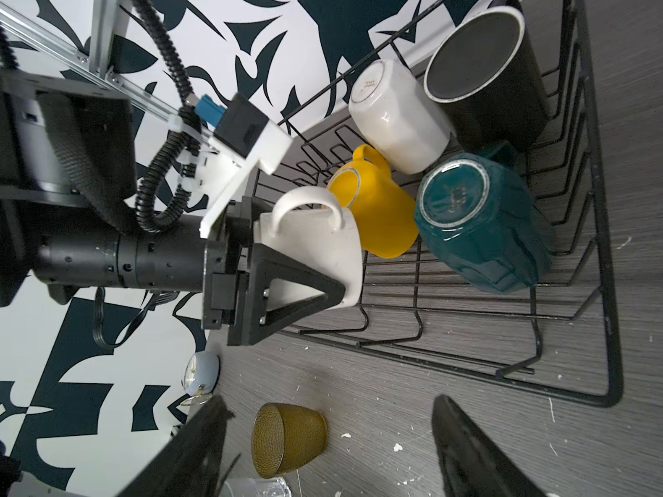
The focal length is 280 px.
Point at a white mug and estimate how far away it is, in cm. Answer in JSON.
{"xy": [316, 235], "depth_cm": 21.7}
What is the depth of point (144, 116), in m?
0.738
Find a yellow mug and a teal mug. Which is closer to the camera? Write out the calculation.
Yellow mug: at (363, 186), depth ≈ 28.5 cm
Teal mug: at (484, 230), depth ≈ 17.8 cm
Depths: 17.8 < 28.5
Answer: teal mug
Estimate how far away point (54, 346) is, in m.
0.599
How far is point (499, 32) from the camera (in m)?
0.220
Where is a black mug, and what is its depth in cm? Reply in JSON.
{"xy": [484, 85], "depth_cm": 21.6}
